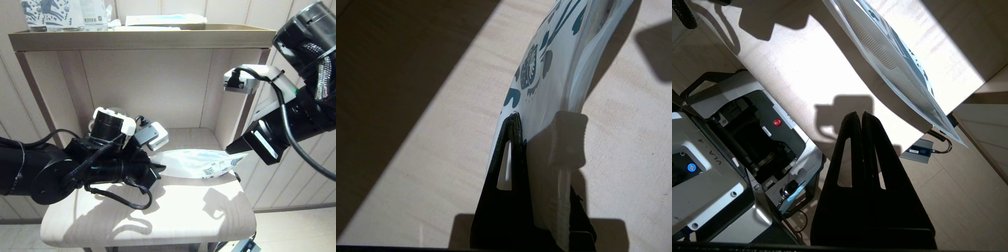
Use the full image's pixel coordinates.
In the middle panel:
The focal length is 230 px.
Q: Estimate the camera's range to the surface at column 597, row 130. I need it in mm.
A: It's about 167 mm away.
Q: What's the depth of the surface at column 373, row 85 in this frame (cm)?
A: 20.5 cm.
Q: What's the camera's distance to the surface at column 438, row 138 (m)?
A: It's roughly 0.182 m from the lens.
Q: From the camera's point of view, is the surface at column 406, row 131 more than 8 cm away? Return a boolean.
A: True
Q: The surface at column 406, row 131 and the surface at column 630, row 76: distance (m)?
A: Approximately 0.183 m.
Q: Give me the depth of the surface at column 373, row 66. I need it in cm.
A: 21.1 cm from the camera.
